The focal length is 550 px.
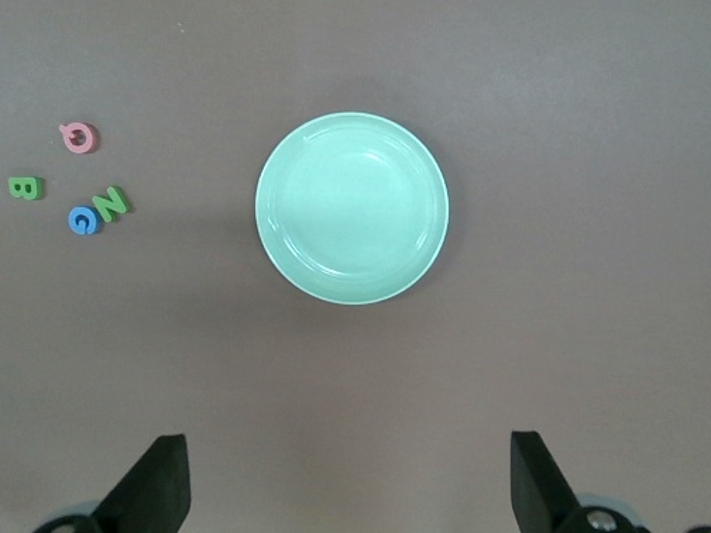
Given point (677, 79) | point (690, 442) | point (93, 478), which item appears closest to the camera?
point (677, 79)

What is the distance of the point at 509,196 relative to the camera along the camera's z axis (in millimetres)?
562

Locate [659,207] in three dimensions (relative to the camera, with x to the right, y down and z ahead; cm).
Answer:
(31.7, -6.1, 54.8)

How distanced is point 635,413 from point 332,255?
1.256ft

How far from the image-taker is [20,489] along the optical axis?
704 mm

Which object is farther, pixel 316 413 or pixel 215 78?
pixel 316 413

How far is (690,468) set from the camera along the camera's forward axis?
0.609 m

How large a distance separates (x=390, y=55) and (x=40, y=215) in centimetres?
42.3

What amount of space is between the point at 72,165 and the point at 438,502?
56.4cm

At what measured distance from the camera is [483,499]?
64.3cm

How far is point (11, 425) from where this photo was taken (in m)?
0.685

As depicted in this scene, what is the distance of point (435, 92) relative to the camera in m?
0.547

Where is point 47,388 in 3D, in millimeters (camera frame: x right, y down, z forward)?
(-364, 144, 669)

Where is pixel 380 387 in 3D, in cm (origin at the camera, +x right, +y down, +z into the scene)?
(2.9, 13.6, 62.4)

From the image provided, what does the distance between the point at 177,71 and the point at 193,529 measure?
1.774 ft

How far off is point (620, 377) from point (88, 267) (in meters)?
0.608

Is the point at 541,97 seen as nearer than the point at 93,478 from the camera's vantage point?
Yes

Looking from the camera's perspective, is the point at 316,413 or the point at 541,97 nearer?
the point at 541,97

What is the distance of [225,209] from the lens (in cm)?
59.7

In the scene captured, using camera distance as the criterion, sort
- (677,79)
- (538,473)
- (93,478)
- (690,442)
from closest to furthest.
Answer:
1. (538,473)
2. (677,79)
3. (690,442)
4. (93,478)

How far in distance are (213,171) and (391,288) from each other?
227mm

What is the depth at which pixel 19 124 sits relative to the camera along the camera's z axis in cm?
60.1

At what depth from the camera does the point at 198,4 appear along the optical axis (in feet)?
1.814
